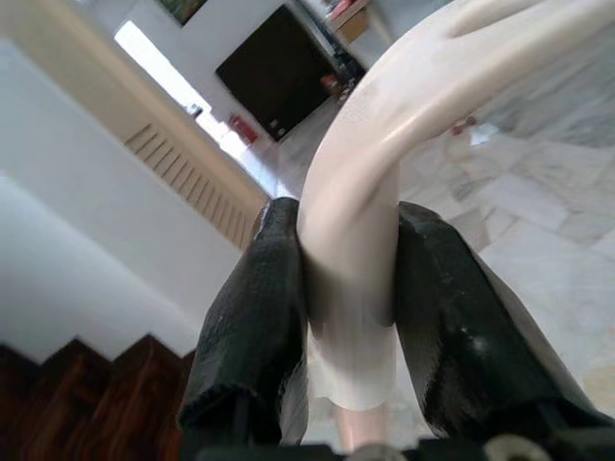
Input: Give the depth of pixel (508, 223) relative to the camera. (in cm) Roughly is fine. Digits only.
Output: 116
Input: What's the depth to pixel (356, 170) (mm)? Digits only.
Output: 63
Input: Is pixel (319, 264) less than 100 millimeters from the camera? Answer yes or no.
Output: Yes
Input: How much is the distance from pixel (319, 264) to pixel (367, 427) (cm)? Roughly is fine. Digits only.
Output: 7
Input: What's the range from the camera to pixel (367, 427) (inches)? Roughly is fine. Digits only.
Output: 4
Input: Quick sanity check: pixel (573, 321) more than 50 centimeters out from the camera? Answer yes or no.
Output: Yes
